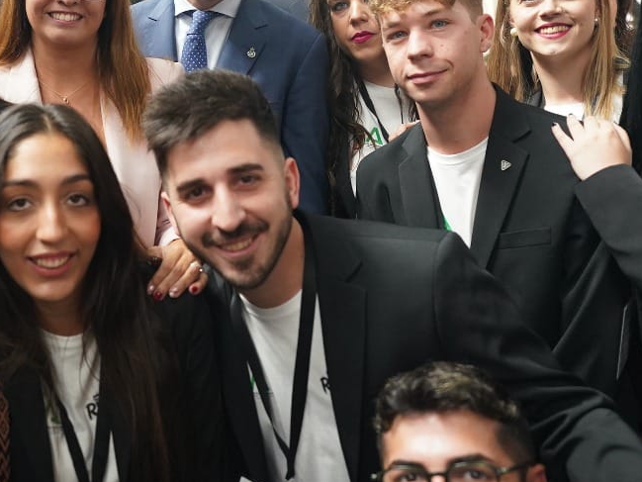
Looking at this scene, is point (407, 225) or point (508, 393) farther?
point (407, 225)

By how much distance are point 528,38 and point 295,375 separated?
5.83 feet

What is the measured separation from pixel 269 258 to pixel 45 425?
69cm

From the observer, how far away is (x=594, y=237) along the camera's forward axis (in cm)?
241

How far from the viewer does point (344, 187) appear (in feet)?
10.5

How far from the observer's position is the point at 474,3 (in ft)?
8.13

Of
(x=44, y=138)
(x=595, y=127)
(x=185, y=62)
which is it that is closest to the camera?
(x=44, y=138)

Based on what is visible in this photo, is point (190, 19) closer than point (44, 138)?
No

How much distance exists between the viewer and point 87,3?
2547mm

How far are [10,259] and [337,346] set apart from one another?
0.83 metres

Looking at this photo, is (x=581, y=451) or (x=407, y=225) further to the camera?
(x=407, y=225)

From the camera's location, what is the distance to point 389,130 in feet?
10.9

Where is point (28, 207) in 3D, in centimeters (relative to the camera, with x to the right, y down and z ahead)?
(-72, -8, 195)

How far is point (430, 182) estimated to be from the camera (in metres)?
2.49

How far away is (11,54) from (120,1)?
17.3 inches

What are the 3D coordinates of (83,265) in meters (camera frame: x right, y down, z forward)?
(-0.59, 0.07, 2.02)

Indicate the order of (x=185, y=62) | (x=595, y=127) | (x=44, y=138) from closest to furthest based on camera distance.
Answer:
(x=44, y=138), (x=595, y=127), (x=185, y=62)

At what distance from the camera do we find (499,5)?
3574 mm

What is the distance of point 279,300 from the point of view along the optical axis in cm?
213

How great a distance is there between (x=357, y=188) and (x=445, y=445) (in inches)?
41.0

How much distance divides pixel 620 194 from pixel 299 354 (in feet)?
2.85

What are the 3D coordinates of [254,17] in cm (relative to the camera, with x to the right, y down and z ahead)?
(-26, -87, 318)

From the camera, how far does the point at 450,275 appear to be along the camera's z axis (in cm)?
210
